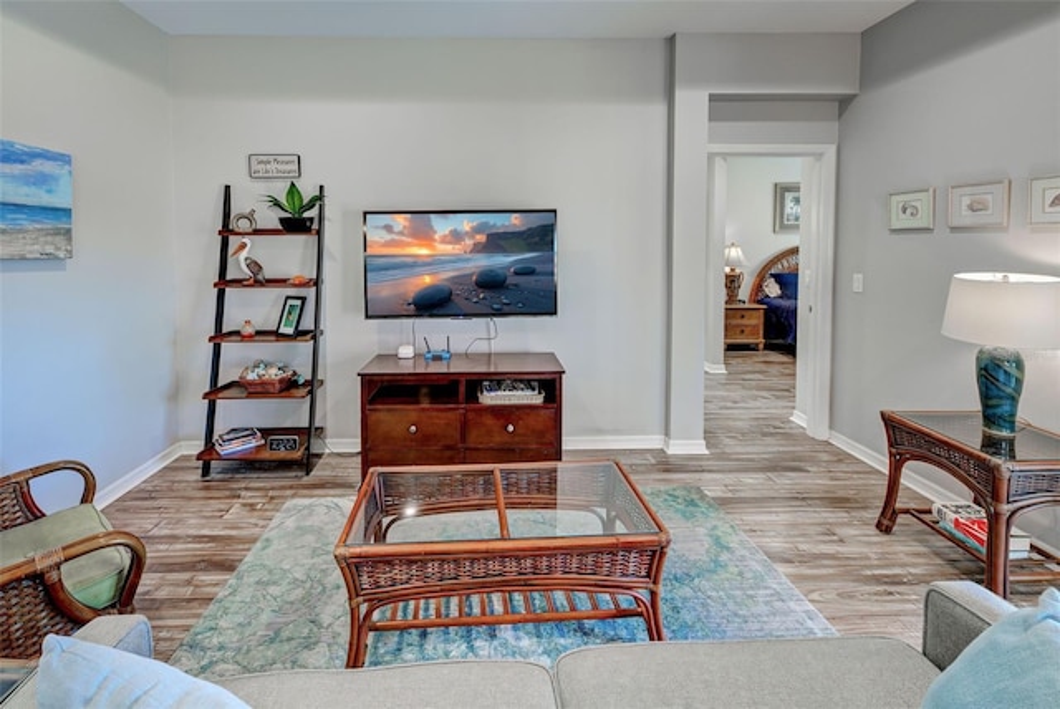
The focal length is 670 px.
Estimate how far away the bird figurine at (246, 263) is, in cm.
401.6
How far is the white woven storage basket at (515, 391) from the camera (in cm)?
376.6
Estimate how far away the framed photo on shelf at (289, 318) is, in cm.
420.7
